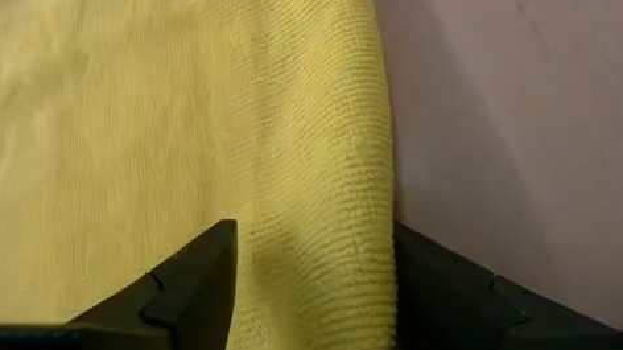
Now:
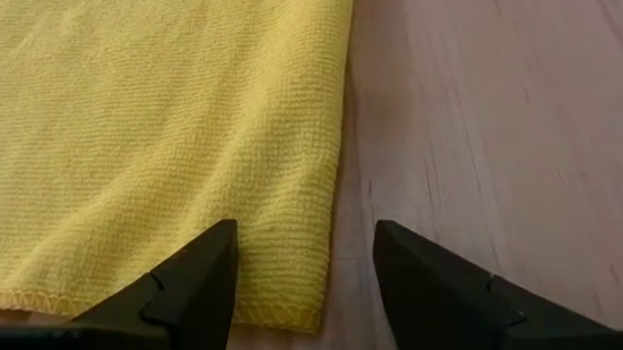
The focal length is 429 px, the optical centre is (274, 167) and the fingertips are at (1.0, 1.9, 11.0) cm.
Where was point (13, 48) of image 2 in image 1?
out of view
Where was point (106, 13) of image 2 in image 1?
[83, 111]
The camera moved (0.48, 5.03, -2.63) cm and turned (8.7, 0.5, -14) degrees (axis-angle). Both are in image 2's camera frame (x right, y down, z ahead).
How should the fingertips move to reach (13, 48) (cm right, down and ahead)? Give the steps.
Same point in image 1: out of view, so can't triangulate
Depth by eye ≈ 19.0 cm
Right of the camera = (x - centre x) × depth / focal length = (13 - 274) × 19.0 / 429 = -11.6 cm
Down from the camera = (y - centre y) × depth / focal length = (48 - 167) × 19.0 / 429 = -5.3 cm
Offset = (right, down, depth) - fingertips = (-11.6, -5.3, 19.0) - (1.0, 1.9, 11.0) = (-12.6, -7.2, 8.0) cm
If I closed now, would that point be between the fingertips? no
